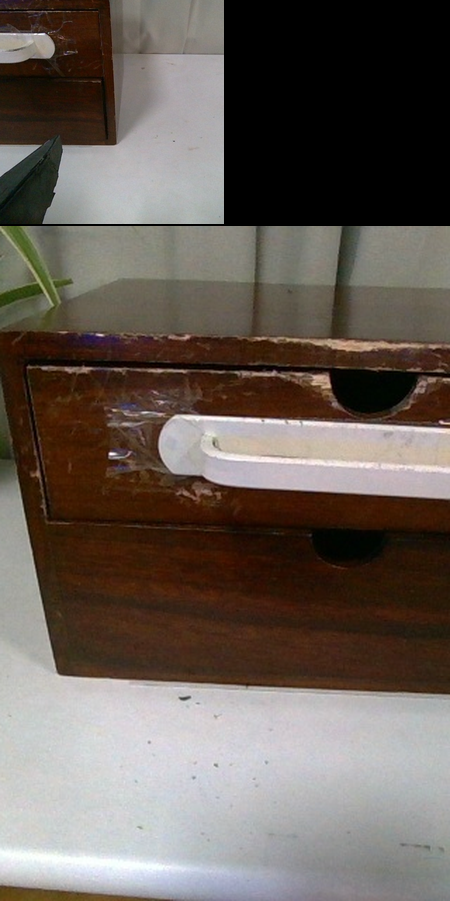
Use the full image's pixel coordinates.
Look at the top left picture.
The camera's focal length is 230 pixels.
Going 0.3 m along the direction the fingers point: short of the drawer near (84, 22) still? no
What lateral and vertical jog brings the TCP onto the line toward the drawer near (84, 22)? left 0.062 m, up 0.007 m
